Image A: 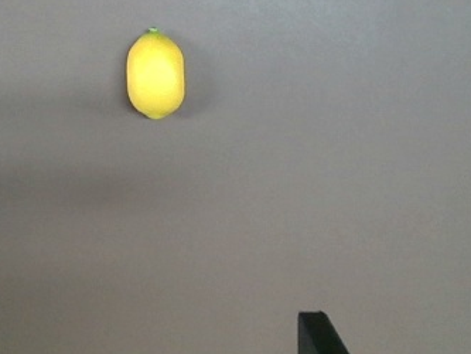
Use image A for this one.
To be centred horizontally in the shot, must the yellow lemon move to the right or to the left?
right

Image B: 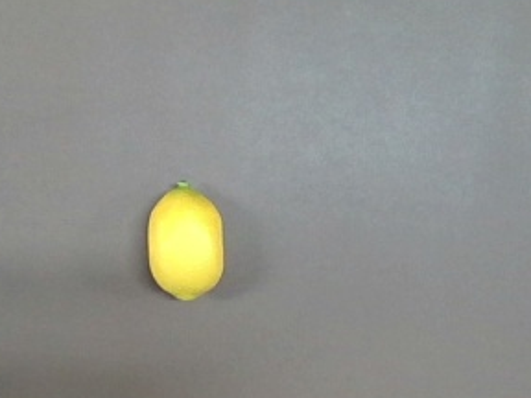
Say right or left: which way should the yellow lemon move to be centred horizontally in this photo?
right

